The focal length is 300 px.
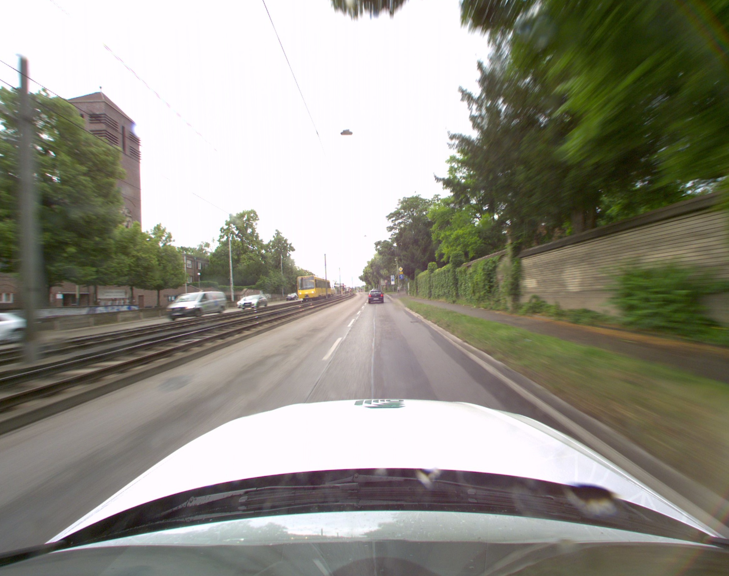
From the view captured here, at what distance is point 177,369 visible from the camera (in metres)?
6.44

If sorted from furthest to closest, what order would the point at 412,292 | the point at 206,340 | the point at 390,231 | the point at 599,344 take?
the point at 390,231
the point at 412,292
the point at 206,340
the point at 599,344

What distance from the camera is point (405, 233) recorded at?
41362mm

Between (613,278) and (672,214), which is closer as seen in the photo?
(672,214)

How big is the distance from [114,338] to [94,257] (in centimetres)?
1513

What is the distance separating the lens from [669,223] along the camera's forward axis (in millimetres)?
6213

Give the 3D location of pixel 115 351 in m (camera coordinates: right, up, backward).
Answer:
(-7.09, -1.79, -8.86)

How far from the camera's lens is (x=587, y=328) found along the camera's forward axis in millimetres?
7906

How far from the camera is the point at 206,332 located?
40.1 feet

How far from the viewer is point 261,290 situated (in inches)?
2304

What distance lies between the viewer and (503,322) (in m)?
10.1

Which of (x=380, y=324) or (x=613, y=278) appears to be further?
(x=380, y=324)

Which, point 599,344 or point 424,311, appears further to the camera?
point 424,311

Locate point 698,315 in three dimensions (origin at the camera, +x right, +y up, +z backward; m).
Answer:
(6.41, -0.53, -5.56)

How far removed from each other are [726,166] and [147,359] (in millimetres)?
11194

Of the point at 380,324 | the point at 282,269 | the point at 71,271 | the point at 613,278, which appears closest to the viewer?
the point at 613,278

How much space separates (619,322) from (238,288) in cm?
5936

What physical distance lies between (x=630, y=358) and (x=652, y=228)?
3.99 m

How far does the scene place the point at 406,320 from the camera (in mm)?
14212

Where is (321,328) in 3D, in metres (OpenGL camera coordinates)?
(-1.73, -1.64, -12.29)

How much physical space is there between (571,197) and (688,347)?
395 cm

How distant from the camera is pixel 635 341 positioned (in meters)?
6.04

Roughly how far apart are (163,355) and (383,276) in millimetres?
70914
